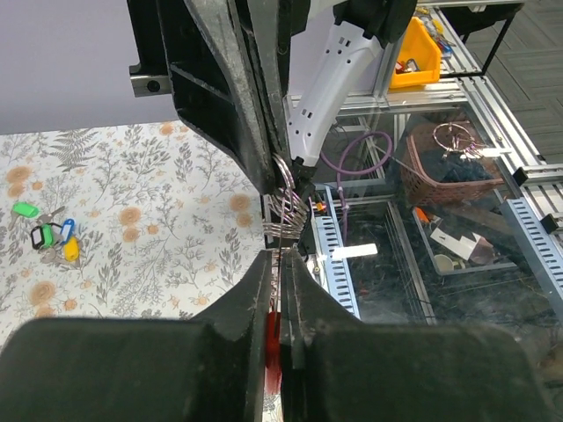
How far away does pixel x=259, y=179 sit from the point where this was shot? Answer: 0.12 m
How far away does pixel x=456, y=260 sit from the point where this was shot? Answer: 0.59 m
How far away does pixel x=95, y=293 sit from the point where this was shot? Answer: 0.55 m
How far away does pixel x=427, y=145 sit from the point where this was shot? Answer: 0.73 m
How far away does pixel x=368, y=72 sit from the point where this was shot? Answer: 0.77 m
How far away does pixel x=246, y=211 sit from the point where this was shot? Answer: 0.63 m
